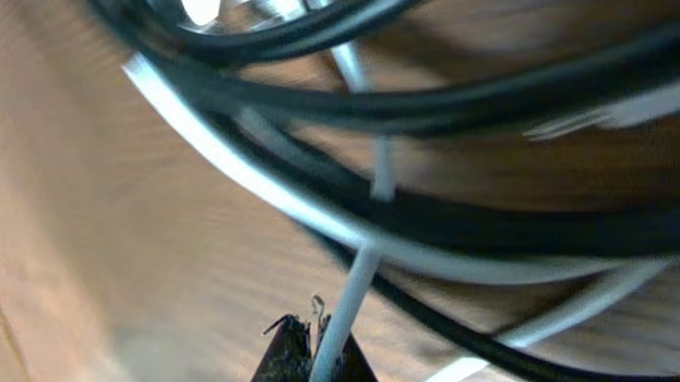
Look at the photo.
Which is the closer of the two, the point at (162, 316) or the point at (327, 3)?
the point at (327, 3)

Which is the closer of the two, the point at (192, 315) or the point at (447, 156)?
the point at (447, 156)

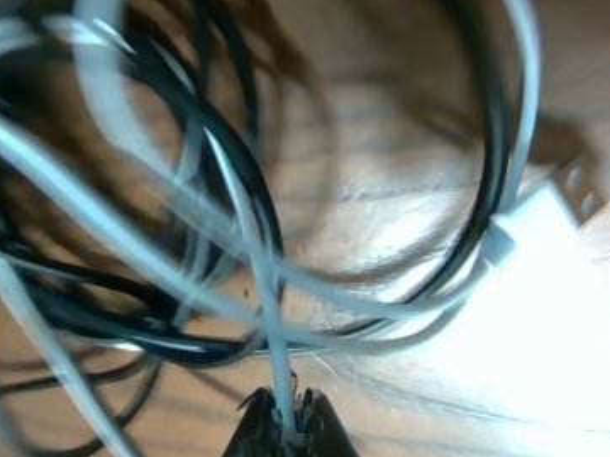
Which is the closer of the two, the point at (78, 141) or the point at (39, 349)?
the point at (78, 141)

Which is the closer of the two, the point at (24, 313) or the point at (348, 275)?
the point at (348, 275)

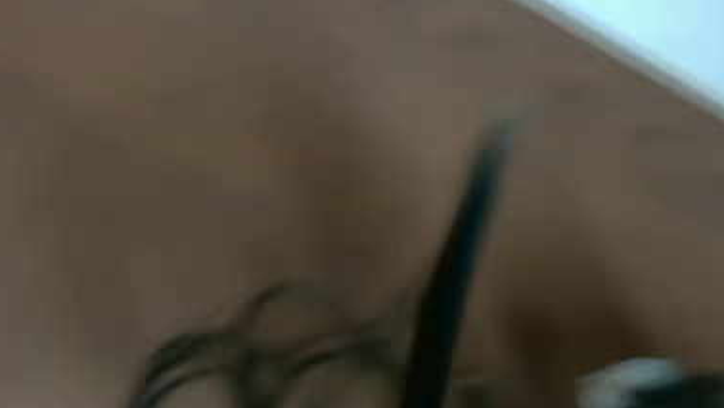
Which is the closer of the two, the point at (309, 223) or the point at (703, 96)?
the point at (309, 223)

